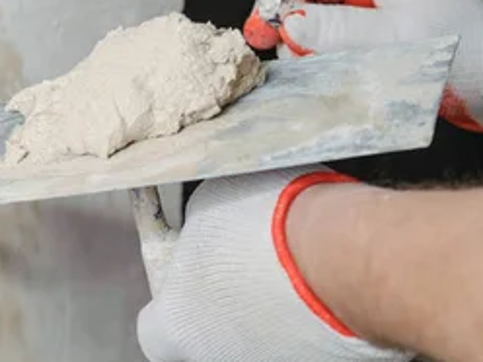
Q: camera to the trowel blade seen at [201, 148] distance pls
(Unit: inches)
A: roughly 25.1 in
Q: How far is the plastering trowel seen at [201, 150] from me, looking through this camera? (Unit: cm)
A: roughly 63.4 cm
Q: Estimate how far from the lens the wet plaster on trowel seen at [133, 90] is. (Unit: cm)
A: roughly 66.4 cm
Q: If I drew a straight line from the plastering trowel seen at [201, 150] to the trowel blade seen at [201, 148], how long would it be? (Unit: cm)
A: roughly 0.2 cm
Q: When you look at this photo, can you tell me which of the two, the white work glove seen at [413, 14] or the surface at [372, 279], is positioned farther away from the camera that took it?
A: the white work glove seen at [413, 14]
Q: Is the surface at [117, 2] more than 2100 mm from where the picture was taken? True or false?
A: false
